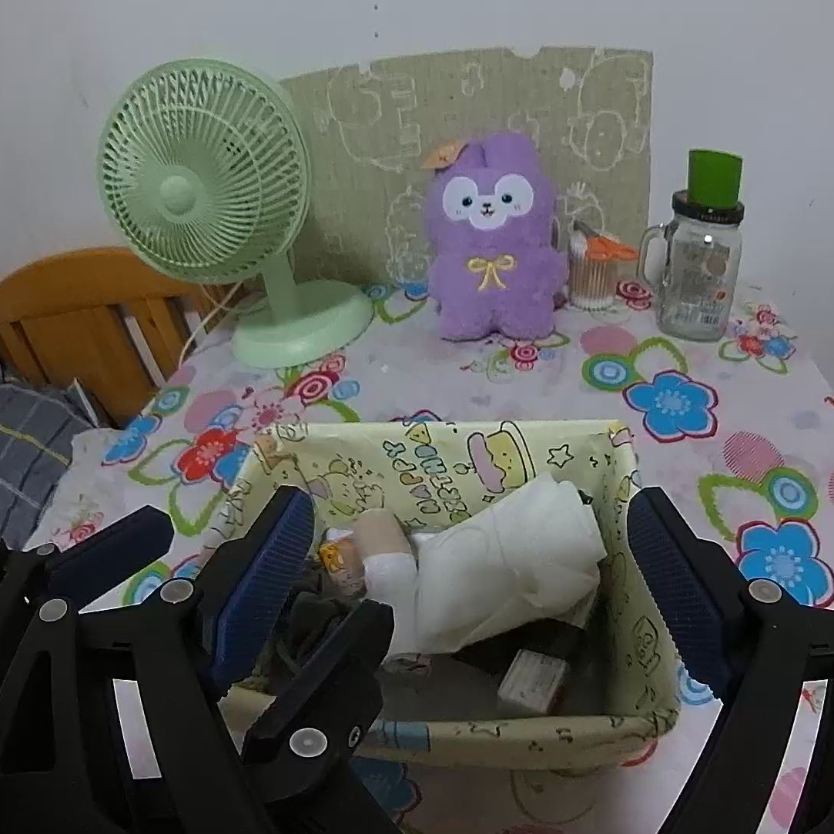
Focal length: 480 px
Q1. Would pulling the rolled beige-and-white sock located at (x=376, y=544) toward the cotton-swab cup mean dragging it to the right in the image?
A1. Yes.

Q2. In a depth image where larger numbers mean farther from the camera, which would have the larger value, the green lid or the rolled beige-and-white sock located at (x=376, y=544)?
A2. The green lid.

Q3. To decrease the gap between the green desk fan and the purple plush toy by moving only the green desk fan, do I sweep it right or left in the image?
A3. Right.

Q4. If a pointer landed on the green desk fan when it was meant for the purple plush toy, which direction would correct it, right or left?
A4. Right.

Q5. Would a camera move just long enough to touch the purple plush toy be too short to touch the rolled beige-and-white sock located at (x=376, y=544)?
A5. No.

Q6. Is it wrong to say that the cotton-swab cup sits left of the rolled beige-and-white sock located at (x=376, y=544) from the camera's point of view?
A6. Yes.

